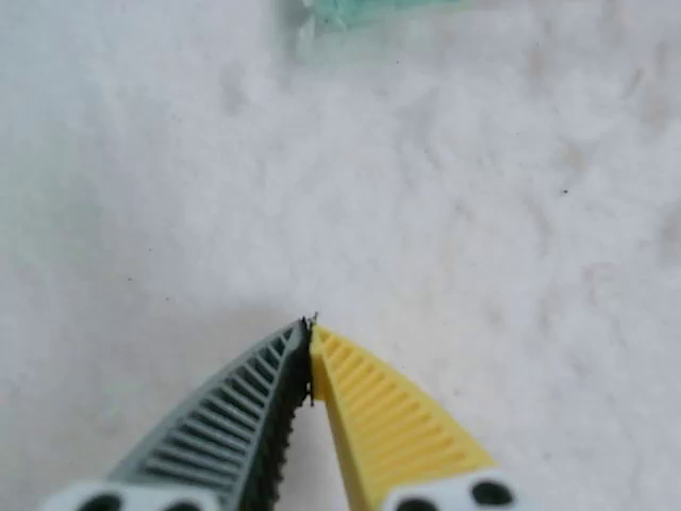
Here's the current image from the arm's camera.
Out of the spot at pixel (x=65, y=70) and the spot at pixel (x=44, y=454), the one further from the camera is the spot at pixel (x=65, y=70).
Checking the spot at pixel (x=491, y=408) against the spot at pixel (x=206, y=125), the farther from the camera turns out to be the spot at pixel (x=206, y=125).
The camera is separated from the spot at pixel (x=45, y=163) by 16.6 centimetres.
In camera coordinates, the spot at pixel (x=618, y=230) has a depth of 13.4 centimetres.
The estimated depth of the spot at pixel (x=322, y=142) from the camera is 15.3 centimetres.
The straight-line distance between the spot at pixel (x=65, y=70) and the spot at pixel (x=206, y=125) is 6.0 centimetres.
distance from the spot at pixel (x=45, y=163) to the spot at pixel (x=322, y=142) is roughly 9.7 centimetres
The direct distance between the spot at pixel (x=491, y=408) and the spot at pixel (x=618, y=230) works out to 6.1 centimetres.
